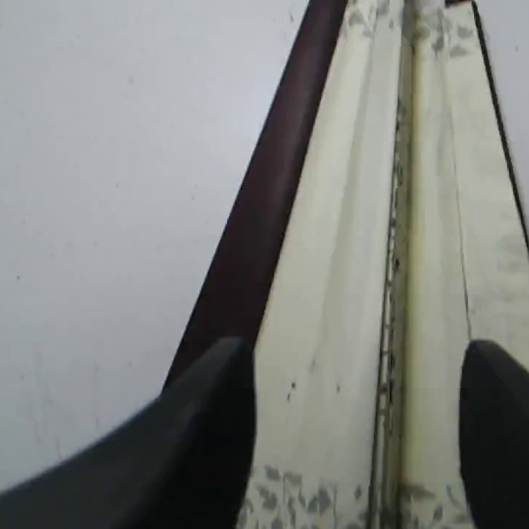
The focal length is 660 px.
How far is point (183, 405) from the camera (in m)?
0.09
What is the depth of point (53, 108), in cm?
26.9
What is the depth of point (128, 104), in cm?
26.4
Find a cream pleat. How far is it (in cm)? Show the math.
Pixel: (322, 322)
Opposite edges: (279, 260), (385, 269)
Apparent size = sqrt((385 - 279)**2 + (269 - 260)**2) = 106 px
Physical size ~ 3.6 cm
Depth = focal length * physical size / apparent size = 660 * 3.6 / 106 = 22.4 cm
